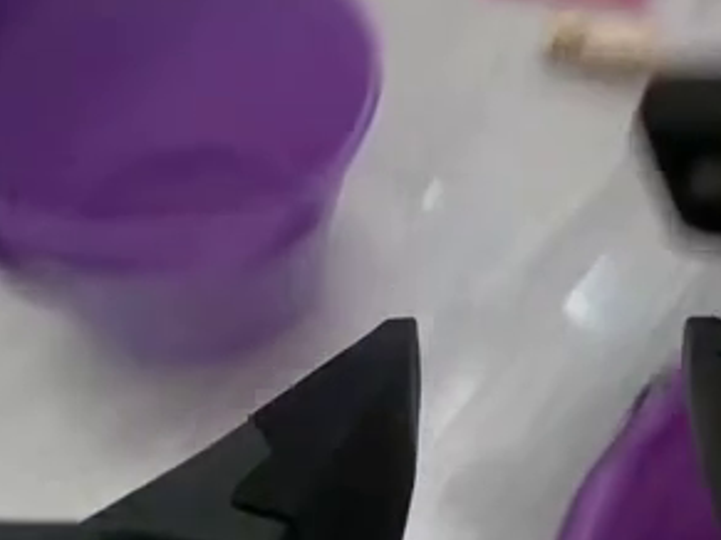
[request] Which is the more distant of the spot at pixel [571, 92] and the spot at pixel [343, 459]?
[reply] The spot at pixel [571, 92]
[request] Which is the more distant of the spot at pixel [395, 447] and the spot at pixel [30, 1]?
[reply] The spot at pixel [30, 1]
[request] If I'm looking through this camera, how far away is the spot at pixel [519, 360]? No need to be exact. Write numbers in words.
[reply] Thirteen inches
